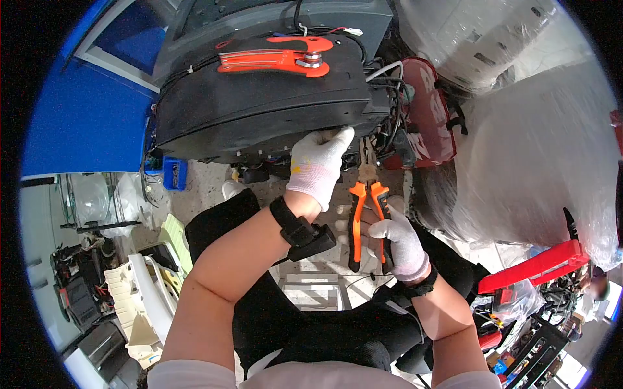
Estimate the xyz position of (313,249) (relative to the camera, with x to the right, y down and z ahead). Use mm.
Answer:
(-17, 63, 277)

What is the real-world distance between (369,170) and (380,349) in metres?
0.38

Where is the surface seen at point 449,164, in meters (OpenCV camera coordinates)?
(0.373, -0.122, 0.516)

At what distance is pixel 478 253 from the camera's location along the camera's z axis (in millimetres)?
868

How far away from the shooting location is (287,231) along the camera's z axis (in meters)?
0.23

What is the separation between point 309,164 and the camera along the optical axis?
0.23 meters

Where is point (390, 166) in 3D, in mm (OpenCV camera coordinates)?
(268, -160, 802)

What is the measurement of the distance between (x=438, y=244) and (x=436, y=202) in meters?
0.23

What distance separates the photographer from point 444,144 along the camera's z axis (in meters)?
0.49

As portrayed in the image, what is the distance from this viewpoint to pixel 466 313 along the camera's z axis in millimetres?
263

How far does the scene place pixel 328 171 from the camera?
0.24 m

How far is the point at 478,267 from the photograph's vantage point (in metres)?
0.41

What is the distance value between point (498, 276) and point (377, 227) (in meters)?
0.37

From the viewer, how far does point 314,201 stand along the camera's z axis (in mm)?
237

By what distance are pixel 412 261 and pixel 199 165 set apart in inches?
34.28

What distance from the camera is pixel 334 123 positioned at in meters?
0.26
